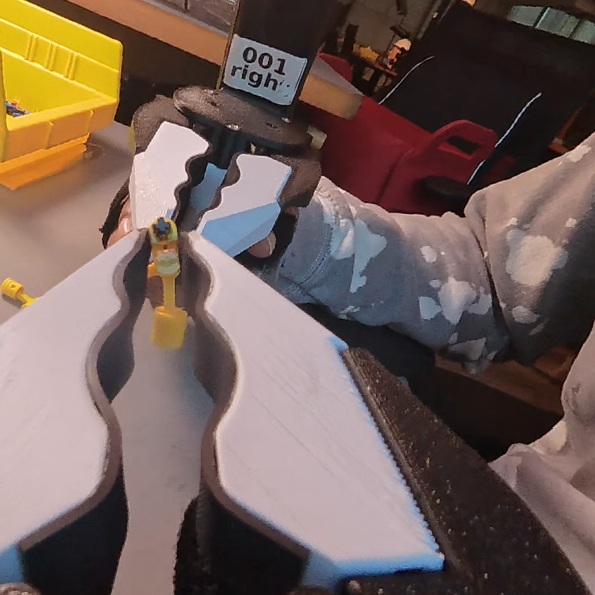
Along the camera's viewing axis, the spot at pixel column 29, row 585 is 2.3 inches out.
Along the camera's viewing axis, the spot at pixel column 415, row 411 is 3.6 inches out.
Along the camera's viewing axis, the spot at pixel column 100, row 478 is 2.7 inches out.
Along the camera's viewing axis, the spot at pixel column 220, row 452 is 3.0 inches out.
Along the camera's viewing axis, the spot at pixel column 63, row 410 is 3.1 inches out.
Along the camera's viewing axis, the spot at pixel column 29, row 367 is 3.3 inches out.
